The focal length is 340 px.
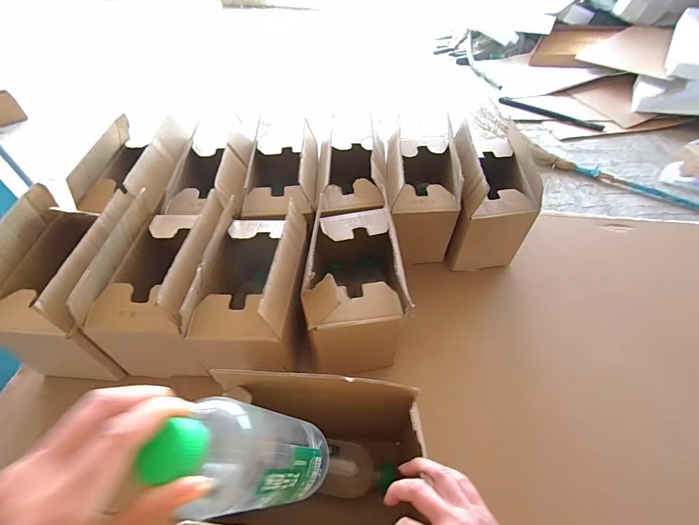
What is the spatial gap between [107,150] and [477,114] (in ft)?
7.815

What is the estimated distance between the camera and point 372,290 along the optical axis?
506 mm

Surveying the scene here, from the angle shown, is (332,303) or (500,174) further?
(500,174)

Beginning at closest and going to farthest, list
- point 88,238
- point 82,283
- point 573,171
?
point 82,283 → point 88,238 → point 573,171

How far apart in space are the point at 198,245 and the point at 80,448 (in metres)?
0.354

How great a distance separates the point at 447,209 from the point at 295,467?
49.5 cm

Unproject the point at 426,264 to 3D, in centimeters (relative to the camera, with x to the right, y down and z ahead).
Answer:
(17.2, 0.4, 76.4)

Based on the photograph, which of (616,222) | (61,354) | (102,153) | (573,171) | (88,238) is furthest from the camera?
(573,171)

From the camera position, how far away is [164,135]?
0.654 meters

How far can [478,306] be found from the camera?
29.61 inches

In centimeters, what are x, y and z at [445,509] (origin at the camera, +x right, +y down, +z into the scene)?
(7.5, 19.5, 27.0)

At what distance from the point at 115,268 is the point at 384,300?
402 millimetres

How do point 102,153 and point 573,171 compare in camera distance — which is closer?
point 102,153

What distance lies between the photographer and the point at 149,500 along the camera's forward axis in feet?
0.538

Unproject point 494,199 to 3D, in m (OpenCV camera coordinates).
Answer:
(0.270, -0.118, 0.642)

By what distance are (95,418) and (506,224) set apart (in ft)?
2.082

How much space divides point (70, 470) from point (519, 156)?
0.769 m

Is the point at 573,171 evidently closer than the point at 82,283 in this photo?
No

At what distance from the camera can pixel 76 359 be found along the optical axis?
0.564 m

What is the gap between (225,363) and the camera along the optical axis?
0.528 meters

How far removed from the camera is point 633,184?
2.115 m

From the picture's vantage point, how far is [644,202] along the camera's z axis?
2.019 metres

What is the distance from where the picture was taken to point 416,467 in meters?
0.320
